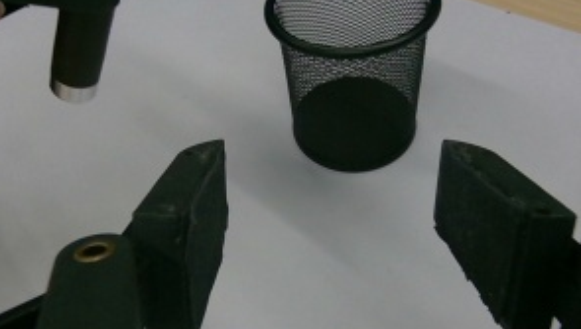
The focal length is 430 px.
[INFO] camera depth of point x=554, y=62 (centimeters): 30
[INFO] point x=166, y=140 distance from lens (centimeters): 31
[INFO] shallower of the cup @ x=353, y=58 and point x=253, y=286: cup @ x=353, y=58
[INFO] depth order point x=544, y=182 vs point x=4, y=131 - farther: point x=4, y=131
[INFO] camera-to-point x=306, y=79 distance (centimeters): 22
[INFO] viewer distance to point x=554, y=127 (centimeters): 27
